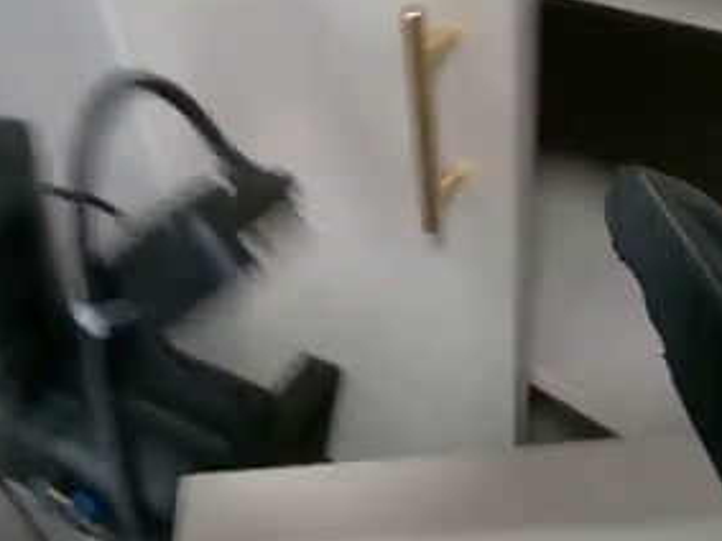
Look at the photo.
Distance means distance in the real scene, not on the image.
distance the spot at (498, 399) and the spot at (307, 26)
30.5 centimetres

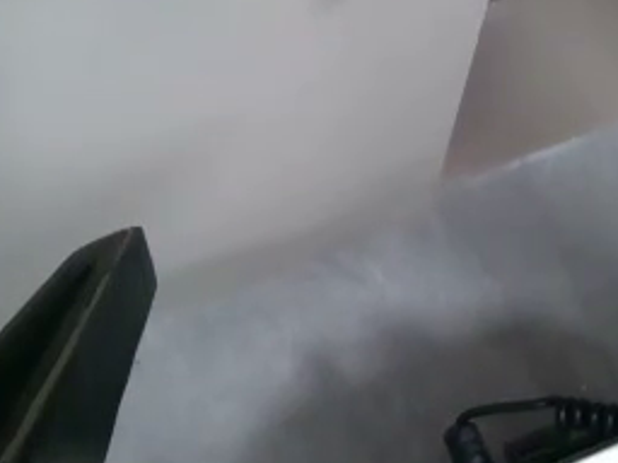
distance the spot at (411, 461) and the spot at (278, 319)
17.8 centimetres

